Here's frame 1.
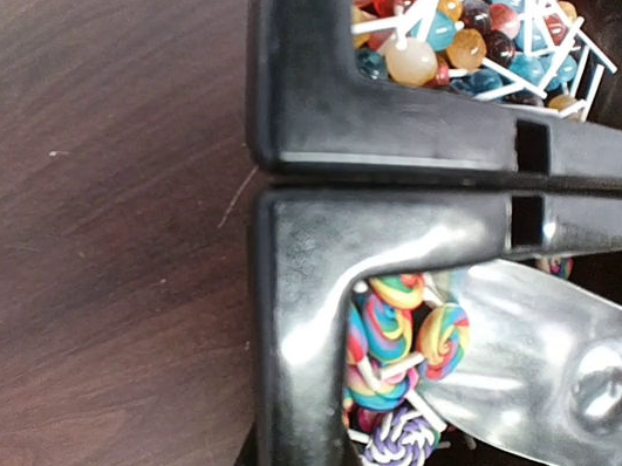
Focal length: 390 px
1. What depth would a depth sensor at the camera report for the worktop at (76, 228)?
~0.172m
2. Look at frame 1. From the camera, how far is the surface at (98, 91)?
~0.176m
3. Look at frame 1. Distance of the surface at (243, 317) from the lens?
~0.178m
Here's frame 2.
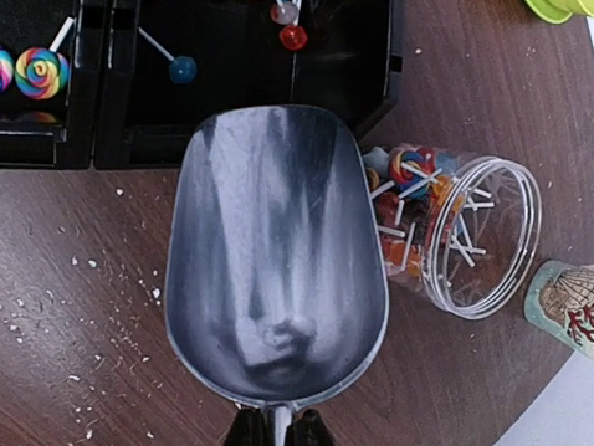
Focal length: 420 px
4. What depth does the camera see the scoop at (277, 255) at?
~0.115m
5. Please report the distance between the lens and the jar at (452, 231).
~0.190m
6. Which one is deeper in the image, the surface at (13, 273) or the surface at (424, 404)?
The surface at (424, 404)
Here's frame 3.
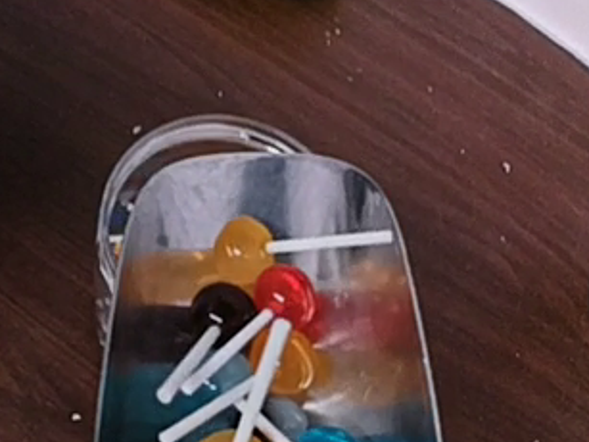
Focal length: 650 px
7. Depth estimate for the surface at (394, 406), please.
~0.114m
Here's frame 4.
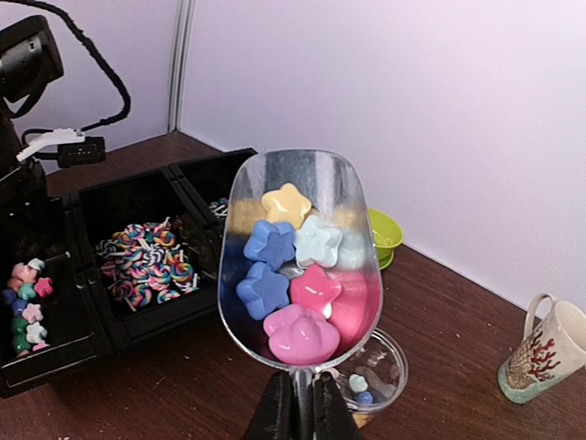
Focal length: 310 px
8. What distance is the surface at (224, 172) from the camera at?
~0.402m
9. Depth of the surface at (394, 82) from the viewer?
~0.484m
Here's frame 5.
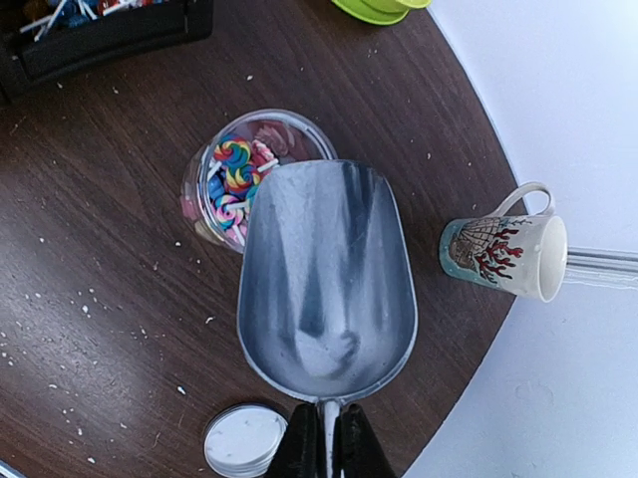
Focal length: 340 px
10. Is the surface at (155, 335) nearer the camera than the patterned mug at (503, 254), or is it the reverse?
The surface at (155, 335)
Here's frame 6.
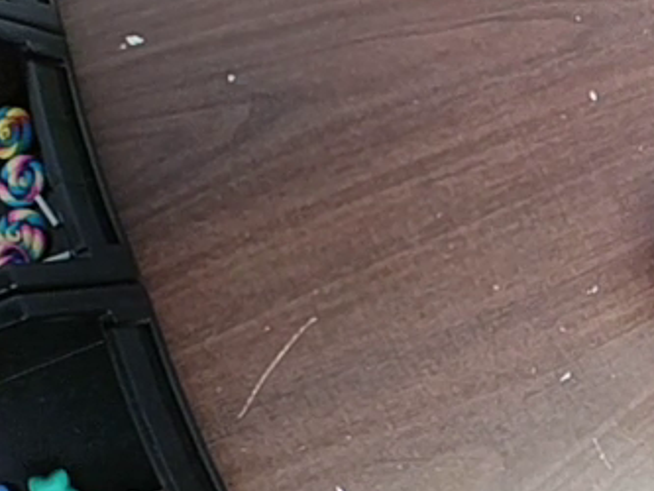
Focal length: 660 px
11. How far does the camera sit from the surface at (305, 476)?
~0.275m
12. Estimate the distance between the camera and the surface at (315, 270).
~0.299m
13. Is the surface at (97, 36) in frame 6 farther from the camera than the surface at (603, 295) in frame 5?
No
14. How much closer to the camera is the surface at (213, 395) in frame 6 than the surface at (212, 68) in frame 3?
0.089m
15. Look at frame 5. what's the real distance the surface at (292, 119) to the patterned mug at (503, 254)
~0.253m
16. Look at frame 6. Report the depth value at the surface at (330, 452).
~0.279m
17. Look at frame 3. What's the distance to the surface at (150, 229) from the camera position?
~0.134m
